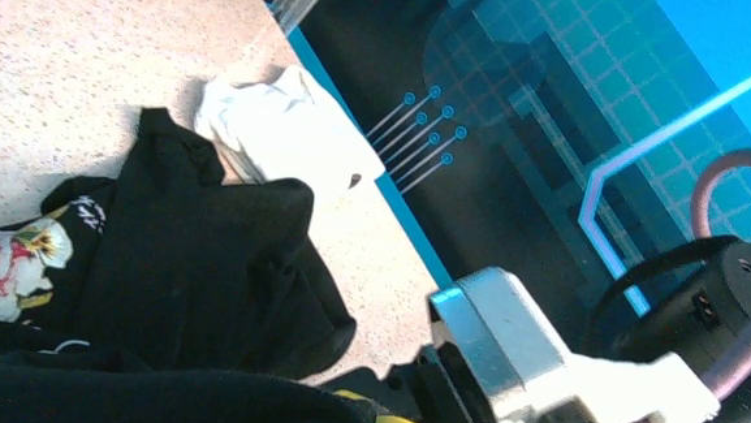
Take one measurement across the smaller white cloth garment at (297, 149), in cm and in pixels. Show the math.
Real size ≈ 16.9 cm
Endpoints: (239, 87), (339, 194)
Size in the image = sqrt((339 - 239)^2 + (194 - 87)^2) = 146 px
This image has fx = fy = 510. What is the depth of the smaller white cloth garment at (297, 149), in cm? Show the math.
Distance = focal length * real size / size in the image = 510 * 16.9 / 146 = 59.0 cm
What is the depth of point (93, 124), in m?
0.455
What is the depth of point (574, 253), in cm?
67.9
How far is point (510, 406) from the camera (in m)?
0.120
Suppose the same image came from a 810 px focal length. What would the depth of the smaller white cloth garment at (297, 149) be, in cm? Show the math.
Distance = focal length * real size / size in the image = 810 * 16.9 / 146 = 93.8 cm
